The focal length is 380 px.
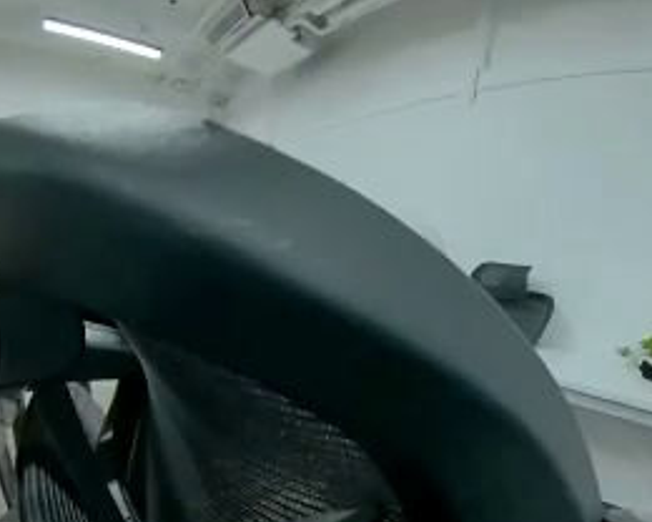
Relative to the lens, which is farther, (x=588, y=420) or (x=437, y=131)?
(x=437, y=131)

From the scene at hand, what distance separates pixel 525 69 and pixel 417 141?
93.6 cm

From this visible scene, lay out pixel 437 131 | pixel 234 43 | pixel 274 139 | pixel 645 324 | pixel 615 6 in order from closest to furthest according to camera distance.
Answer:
pixel 645 324, pixel 615 6, pixel 437 131, pixel 234 43, pixel 274 139

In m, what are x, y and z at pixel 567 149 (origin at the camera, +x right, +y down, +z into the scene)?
(1.282, -0.676, 1.811)

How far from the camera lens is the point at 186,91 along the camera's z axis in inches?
242.29

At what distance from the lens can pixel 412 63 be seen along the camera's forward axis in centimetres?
303.1

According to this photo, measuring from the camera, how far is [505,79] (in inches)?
88.63

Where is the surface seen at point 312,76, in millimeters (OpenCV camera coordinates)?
(-246, -2073, 4381)

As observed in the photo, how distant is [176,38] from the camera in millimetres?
4994

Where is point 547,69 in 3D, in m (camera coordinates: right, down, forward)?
(1.265, -1.261, 2.007)

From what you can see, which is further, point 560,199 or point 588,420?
point 560,199

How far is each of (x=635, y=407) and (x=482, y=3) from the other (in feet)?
9.876

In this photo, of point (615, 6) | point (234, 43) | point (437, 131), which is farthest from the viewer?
point (234, 43)

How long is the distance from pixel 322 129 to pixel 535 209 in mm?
2557

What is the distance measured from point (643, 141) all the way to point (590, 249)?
651 millimetres

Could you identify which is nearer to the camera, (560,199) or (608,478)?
(608,478)

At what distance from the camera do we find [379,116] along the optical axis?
3.216 m

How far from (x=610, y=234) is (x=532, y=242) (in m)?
0.446

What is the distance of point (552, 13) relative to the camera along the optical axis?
2045 millimetres

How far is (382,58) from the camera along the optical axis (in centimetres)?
338.2

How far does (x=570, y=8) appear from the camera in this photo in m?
1.948

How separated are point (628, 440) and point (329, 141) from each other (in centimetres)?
348.1

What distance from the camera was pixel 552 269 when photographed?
1772 millimetres
